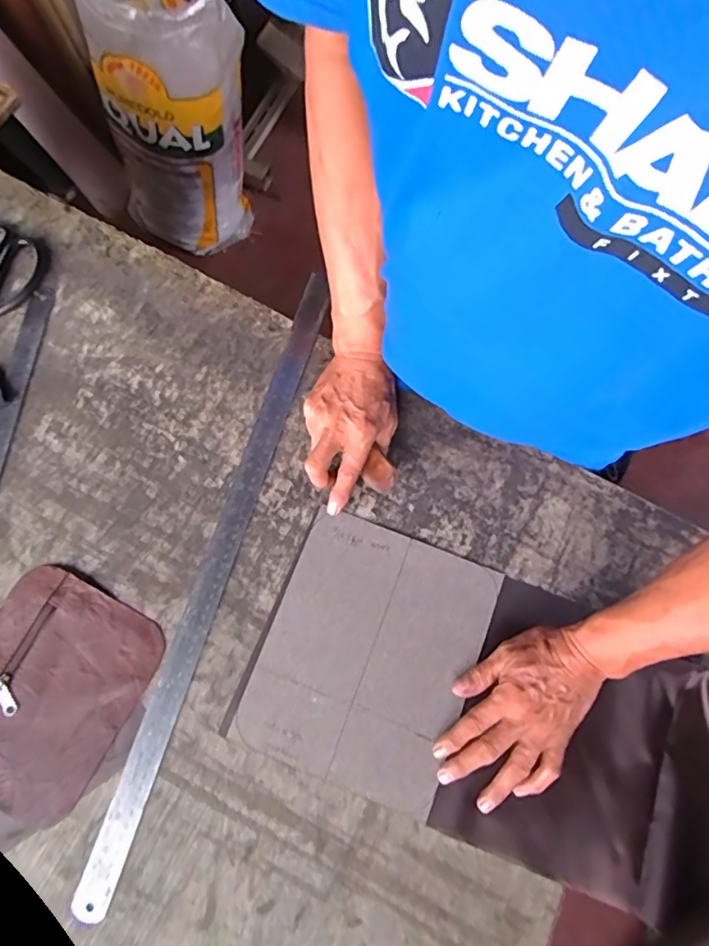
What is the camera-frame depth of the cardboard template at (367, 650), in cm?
48.3
